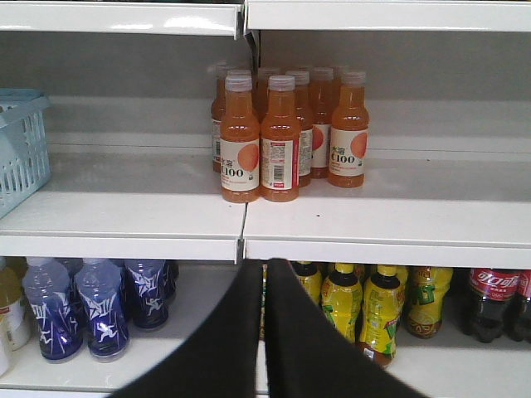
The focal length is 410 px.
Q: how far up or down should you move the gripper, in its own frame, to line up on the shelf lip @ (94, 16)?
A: Up: 8.1cm.
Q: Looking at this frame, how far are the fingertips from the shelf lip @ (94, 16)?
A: 43.3cm.
